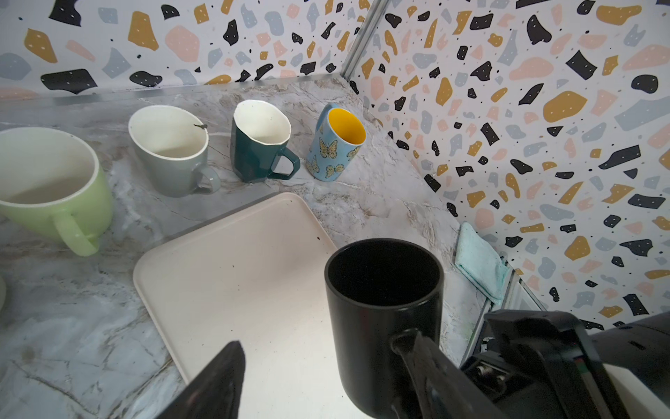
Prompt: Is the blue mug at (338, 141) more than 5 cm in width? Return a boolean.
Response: true

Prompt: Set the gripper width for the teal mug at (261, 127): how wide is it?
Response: 8.7 cm

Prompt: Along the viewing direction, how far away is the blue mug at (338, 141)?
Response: 41.6 cm

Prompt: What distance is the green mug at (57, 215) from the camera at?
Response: 21.0 cm

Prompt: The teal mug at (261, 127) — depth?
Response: 38.8 cm

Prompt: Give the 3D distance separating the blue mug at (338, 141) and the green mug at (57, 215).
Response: 35.3 cm

